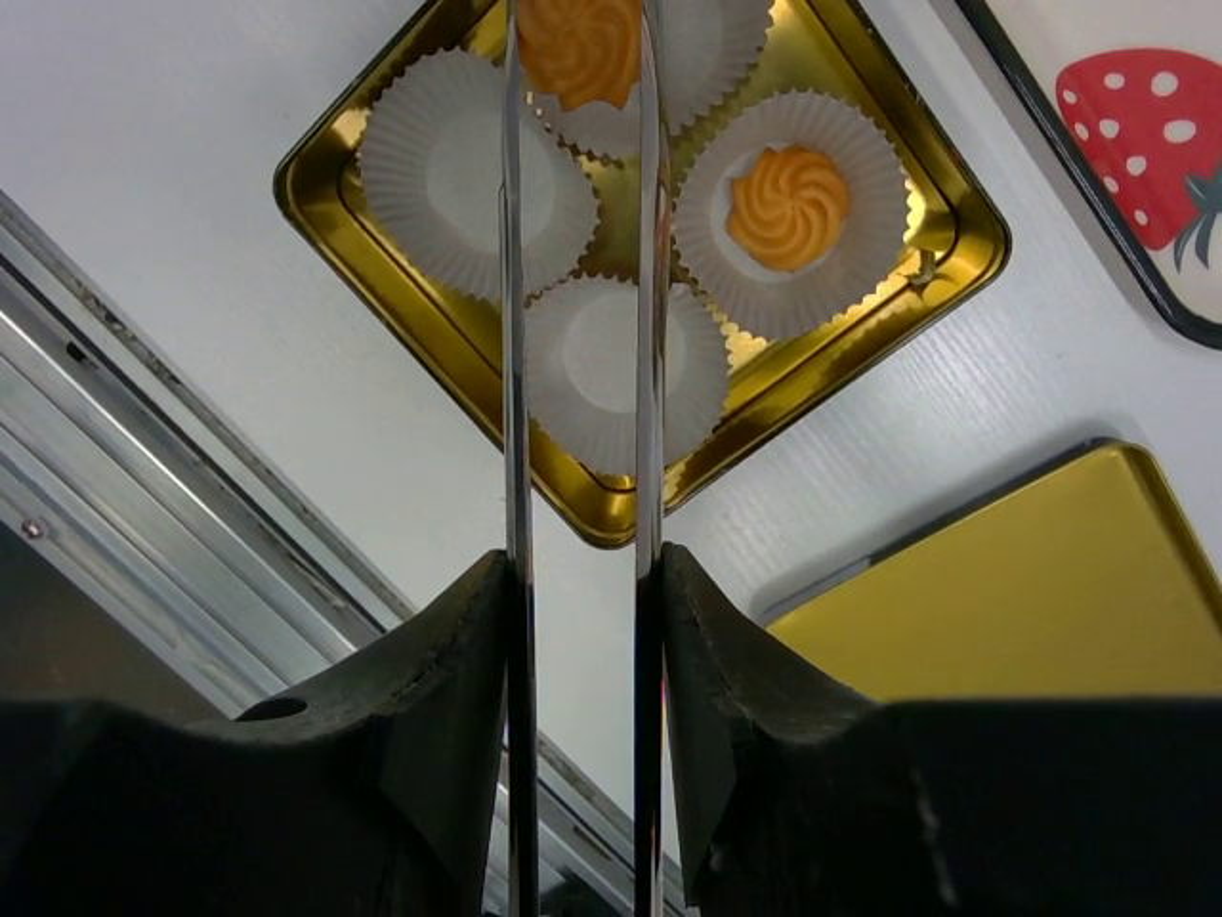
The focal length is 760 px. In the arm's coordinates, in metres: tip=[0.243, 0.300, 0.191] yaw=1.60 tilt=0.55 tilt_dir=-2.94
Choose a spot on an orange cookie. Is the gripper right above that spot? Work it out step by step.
Orange cookie: at (791, 201)
Going straight down, the gripper lands at: (640, 390)
Offset right in the image ≈ 0.051 m
Offset up in the image ≈ 0.068 m
Image right, in the arm's axes = (cos(yaw), sin(yaw)) = (cos(1.60), sin(1.60)) = (-0.029, 1.000)
Image up, in the arm's axes = (-sin(yaw), cos(yaw)) = (-1.000, -0.029)
Move = offset right × image right + offset up × image up = 0.051 × (-0.029, 1.000) + 0.068 × (-1.000, -0.029) = (-0.069, 0.049) m
Target = tip + move = (0.243, 0.300) + (-0.069, 0.049) = (0.174, 0.349) m
Distance to move = √((-0.069)² + 0.049²) = 0.085 m
Lined up (within 0.02 m)? 0.085 ≥ 0.02, so no
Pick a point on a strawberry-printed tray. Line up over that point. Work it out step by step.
Strawberry-printed tray: at (1117, 77)
Going straight down, the gripper lands at: (640, 390)
Offset right in the image ≈ 0.156 m
Offset up in the image ≈ 0.105 m
Image right, in the arm's axes = (cos(yaw), sin(yaw)) = (cos(1.60), sin(1.60)) = (-0.029, 1.000)
Image up, in the arm's axes = (-sin(yaw), cos(yaw)) = (-1.000, -0.029)
Move = offset right × image right + offset up × image up = 0.156 × (-0.029, 1.000) + 0.105 × (-1.000, -0.029) = (-0.110, 0.153) m
Target = tip + move = (0.243, 0.300) + (-0.110, 0.153) = (0.133, 0.453) m
Distance to move = √((-0.110)² + 0.153²) = 0.188 m
Lined up before the move (within 0.02 m)? 0.188 ≥ 0.02, so no
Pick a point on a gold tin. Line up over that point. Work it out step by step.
Gold tin: at (825, 48)
Going straight down, the gripper lands at: (640, 390)
Offset right in the image ≈ 0.061 m
Offset up in the image ≈ 0.116 m
Image right, in the arm's axes = (cos(yaw), sin(yaw)) = (cos(1.60), sin(1.60)) = (-0.029, 1.000)
Image up, in the arm's axes = (-sin(yaw), cos(yaw)) = (-1.000, -0.029)
Move = offset right × image right + offset up × image up = 0.061 × (-0.029, 1.000) + 0.116 × (-1.000, -0.029) = (-0.118, 0.058) m
Target = tip + move = (0.243, 0.300) + (-0.118, 0.058) = (0.125, 0.358) m
Distance to move = √((-0.118)² + 0.058²) = 0.131 m
Lined up before the move (within 0.02 m)? 0.131 ≥ 0.02, so no
